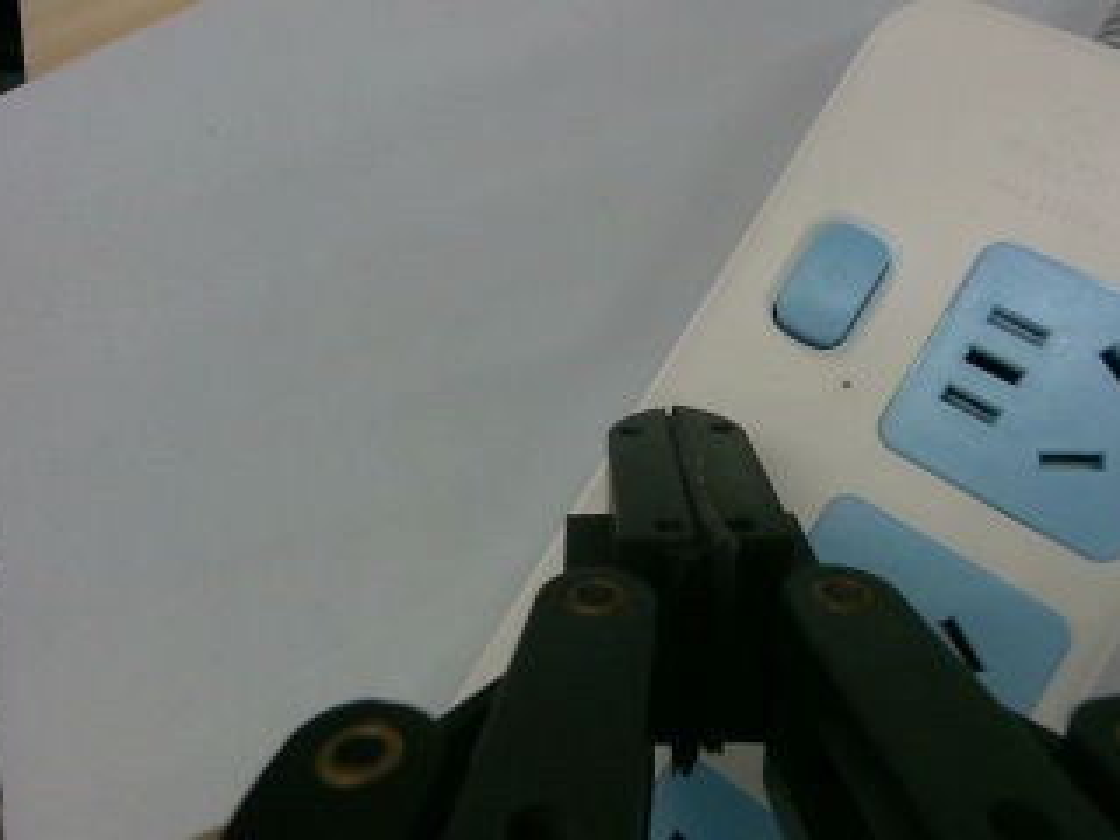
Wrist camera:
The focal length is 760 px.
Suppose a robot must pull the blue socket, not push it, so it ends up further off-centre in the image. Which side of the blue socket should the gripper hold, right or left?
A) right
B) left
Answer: A)
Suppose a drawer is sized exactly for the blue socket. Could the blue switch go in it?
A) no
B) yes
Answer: B)
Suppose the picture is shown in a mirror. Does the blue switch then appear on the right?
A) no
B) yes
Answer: A)
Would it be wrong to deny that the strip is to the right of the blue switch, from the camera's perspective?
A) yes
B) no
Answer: A)
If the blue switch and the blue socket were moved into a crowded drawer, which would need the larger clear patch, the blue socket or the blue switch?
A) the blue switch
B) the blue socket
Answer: B)
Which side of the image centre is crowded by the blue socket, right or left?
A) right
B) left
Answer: A)
